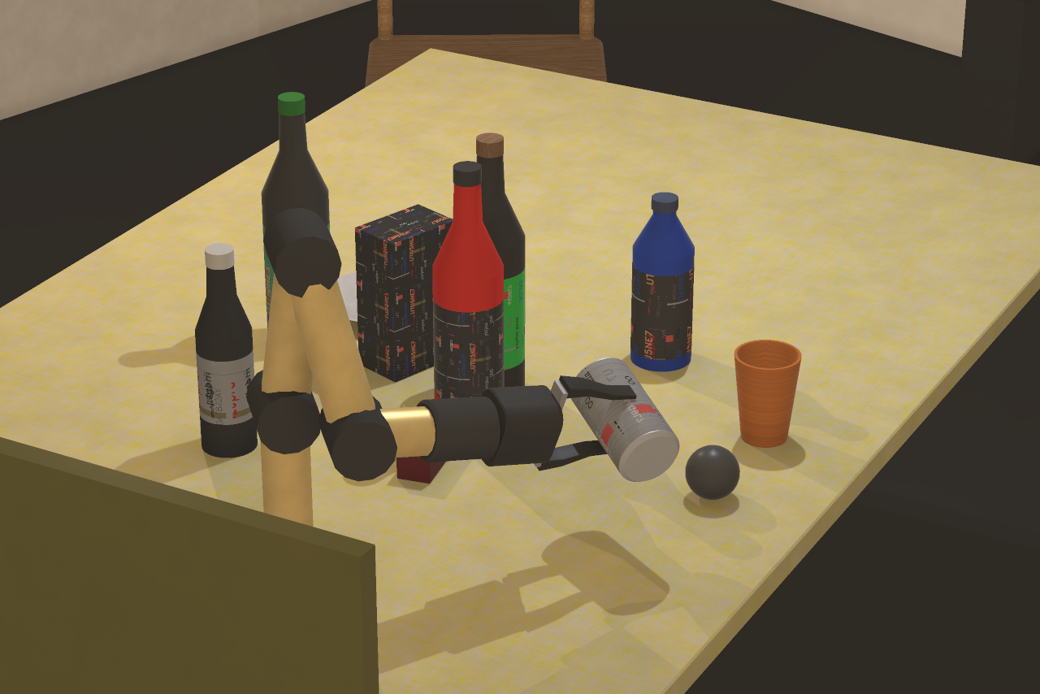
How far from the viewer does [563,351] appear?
312.7cm

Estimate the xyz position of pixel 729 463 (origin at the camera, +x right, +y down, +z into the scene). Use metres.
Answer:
(0.215, 0.120, 2.792)

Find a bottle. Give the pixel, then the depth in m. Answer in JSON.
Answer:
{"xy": [662, 290], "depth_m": 3.036}

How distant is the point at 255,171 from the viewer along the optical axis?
360.5cm

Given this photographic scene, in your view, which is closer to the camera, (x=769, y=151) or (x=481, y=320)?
(x=481, y=320)

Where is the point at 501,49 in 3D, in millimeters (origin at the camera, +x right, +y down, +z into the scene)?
(-34, -555, 5081)

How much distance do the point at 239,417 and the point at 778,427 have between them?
1.888ft

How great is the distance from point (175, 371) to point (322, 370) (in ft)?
1.93

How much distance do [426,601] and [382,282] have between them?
0.49 metres

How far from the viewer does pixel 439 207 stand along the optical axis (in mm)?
3497

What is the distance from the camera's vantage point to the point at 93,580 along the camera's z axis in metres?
2.03

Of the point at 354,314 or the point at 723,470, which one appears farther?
the point at 354,314

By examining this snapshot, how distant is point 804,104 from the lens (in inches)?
239.76

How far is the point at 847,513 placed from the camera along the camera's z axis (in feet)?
14.61

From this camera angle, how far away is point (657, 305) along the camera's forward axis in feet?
9.99

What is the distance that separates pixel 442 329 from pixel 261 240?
0.57 metres

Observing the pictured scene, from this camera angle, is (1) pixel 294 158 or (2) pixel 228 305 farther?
(1) pixel 294 158

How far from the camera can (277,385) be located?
2.57 metres
